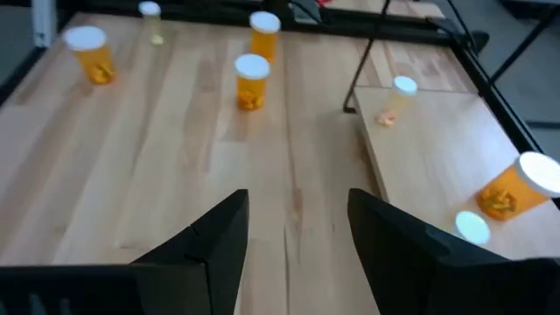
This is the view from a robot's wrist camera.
(1) Relative to the gripper in the camera image, which side does the round white bottle cap at (537, 166) leave unoccupied, right or left?
Solution: left
(2) Counting pixel rows from the top of the image, which of the small bottle at (405, 87) or the round white bottle cap at (537, 166) has the higher row index?
Solution: the round white bottle cap
(3) If a gradient fades the image to black at its bottom edge, which of the small bottle at (405, 87) or the round white bottle cap at (537, 166) would be dimmed more?
Solution: the round white bottle cap
(4) From the camera's viewpoint, on which side of the round white bottle cap at (537, 166) is the small bottle at (405, 87) located: left or right?
Solution: left
